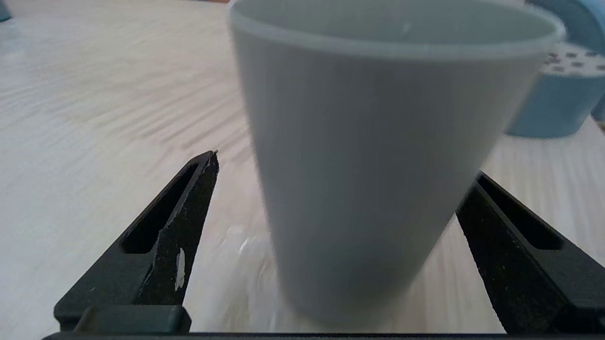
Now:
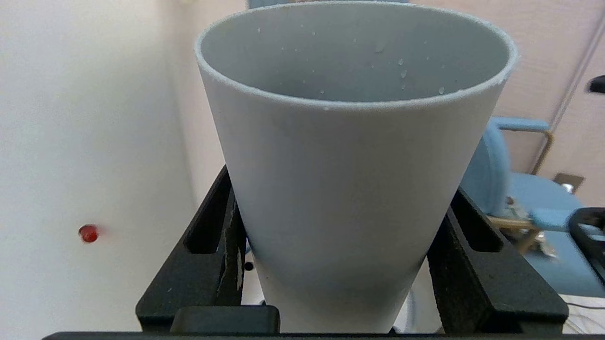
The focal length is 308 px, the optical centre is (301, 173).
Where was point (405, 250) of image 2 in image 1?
on the gripper
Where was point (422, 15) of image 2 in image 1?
out of view
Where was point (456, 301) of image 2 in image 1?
on the gripper
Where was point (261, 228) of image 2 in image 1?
on the gripper
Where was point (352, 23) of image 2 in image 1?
out of view
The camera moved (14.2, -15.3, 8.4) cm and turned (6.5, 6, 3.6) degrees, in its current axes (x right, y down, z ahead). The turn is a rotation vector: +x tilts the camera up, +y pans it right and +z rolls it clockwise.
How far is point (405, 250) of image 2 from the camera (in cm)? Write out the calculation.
Same point in image 1: it moves with the camera, so can't triangulate
Depth by eye ~ 8.1 cm
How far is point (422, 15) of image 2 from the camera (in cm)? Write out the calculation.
Same point in image 1: out of view, so can't triangulate
Depth by eye ~ 9.2 cm
